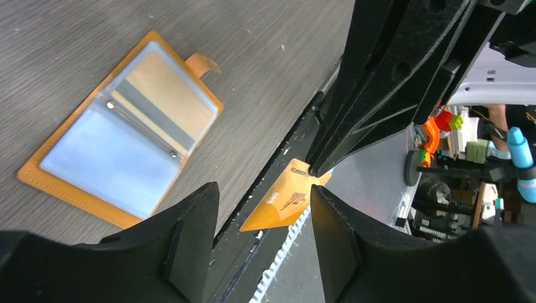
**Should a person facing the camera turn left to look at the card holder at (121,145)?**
no

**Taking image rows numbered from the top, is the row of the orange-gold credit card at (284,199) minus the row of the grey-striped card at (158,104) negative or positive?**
positive

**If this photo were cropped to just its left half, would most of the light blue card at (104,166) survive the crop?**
yes

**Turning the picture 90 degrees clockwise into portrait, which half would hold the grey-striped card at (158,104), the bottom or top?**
top

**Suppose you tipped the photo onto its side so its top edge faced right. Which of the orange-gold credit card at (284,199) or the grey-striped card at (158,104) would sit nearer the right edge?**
the grey-striped card

